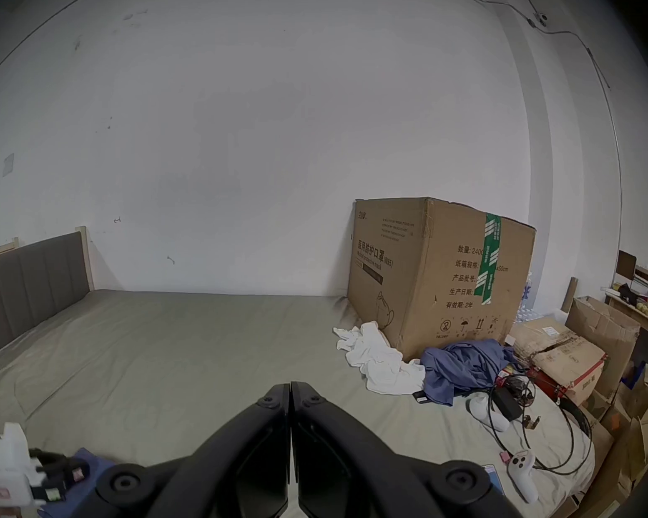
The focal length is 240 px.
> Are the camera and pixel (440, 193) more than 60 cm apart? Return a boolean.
True
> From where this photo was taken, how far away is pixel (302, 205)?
110.3 cm.
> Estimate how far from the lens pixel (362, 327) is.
76.7 cm.
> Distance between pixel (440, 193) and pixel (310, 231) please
75.8 cm.
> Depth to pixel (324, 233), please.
115.0 cm.
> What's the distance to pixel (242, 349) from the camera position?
66.4 cm.
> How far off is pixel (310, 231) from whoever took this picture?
113.8 cm.
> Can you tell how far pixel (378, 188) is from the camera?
114.8 cm.
